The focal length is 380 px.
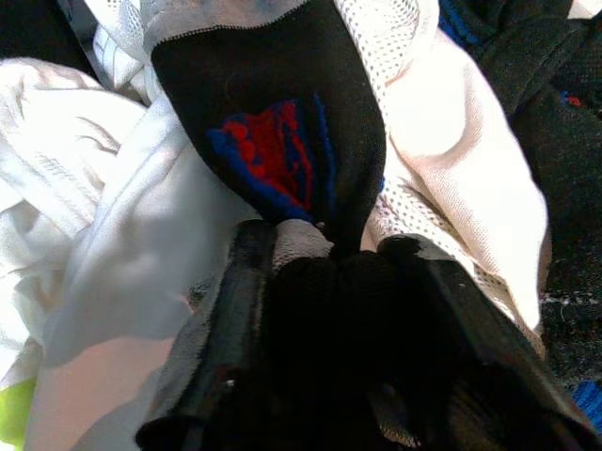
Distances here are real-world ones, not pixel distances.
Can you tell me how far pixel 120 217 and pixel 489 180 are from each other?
114 mm

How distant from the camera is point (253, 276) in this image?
0.070 meters

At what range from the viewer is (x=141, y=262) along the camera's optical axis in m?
0.117

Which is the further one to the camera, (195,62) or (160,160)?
(160,160)

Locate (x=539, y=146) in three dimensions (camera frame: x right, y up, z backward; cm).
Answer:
(7.3, 2.3, -11.5)

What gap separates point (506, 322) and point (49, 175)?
0.159 meters

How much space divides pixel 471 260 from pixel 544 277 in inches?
0.75

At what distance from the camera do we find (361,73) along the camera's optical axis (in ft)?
0.343

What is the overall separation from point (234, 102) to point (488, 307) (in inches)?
3.20

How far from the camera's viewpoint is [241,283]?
6.8 cm

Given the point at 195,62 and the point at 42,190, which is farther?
the point at 42,190

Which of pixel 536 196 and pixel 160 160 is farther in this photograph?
pixel 160 160

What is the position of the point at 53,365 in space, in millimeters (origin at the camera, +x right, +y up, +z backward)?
(-68, -40, -106)

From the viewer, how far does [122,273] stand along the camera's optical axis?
116 mm

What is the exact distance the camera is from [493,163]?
0.108 m

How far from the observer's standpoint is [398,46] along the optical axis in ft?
0.359

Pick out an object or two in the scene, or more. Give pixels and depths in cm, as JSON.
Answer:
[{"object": "black garment", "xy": [274, 113], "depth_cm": 10.2}]

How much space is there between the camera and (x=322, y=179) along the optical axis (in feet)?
0.326
